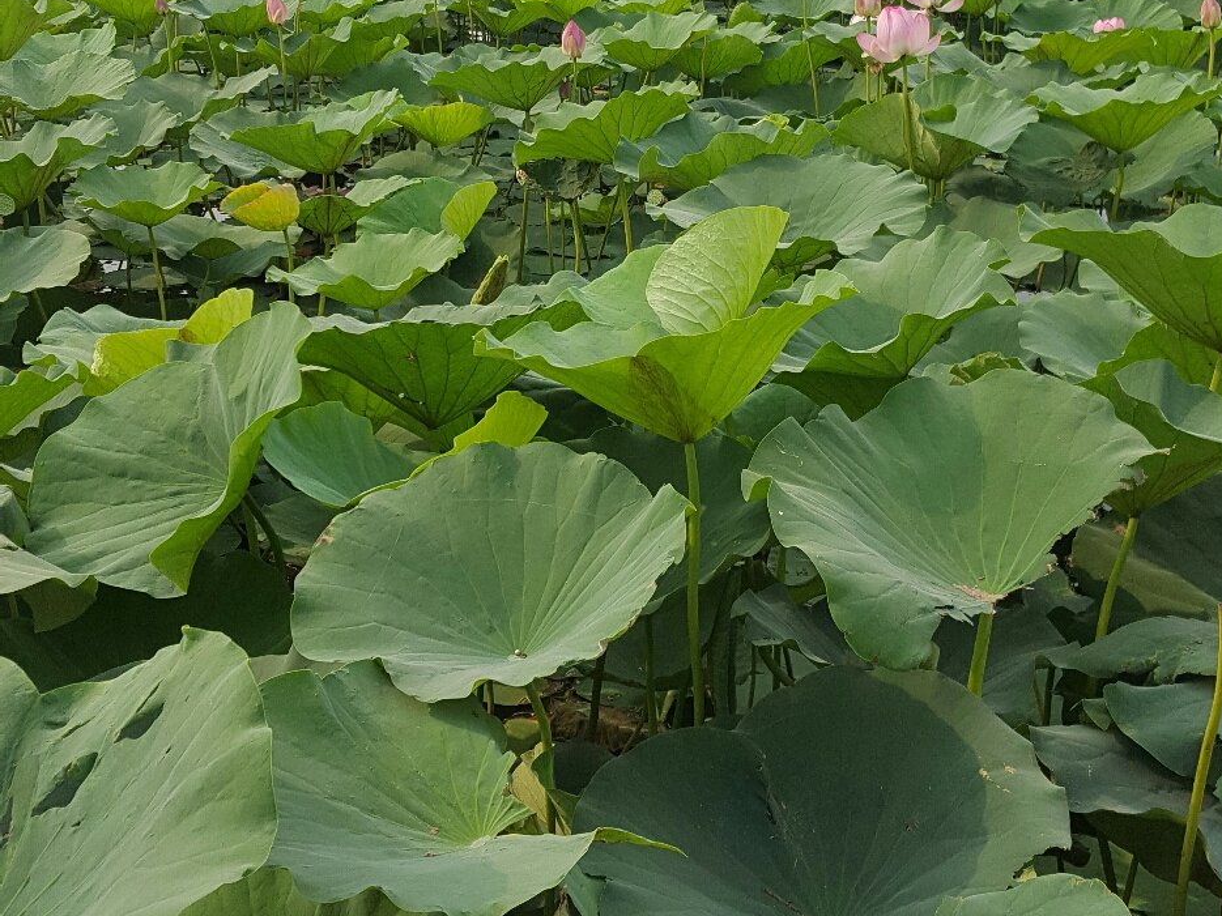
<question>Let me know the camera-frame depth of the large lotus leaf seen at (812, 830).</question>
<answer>231cm.</answer>
